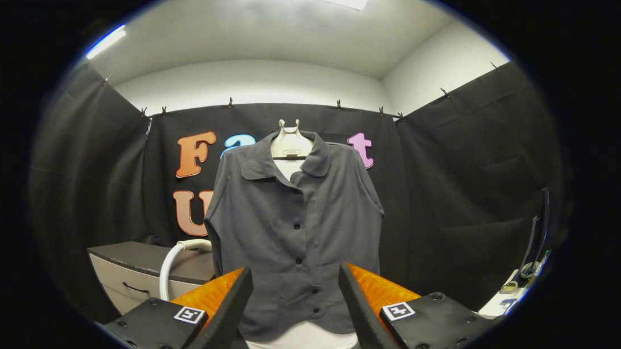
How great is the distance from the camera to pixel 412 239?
4.057ft

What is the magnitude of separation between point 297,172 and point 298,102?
1.311 metres

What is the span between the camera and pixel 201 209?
1.082m

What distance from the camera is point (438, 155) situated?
1206 mm

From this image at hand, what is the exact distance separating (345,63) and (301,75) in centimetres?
70.1

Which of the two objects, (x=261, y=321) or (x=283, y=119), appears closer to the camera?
(x=261, y=321)

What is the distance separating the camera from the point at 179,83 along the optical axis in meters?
1.388

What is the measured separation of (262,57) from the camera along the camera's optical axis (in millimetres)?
1747

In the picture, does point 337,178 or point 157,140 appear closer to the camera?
point 337,178

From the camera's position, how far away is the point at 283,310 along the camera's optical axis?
37.7 centimetres

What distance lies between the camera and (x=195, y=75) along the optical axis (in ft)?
4.794

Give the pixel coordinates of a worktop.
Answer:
[500, 301]

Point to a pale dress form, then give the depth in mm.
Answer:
(289, 144), 614 mm

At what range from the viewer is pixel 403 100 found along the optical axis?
182.8 cm

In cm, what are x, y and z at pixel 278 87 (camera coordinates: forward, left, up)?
(163.0, 29.3, 100.6)

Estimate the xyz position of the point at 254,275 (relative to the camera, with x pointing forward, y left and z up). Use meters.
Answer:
(0.415, 0.148, -0.312)

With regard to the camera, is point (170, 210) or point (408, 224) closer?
point (170, 210)

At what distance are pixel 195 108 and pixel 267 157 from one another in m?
1.327

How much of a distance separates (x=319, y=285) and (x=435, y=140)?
4.848 ft

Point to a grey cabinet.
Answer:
(139, 268)
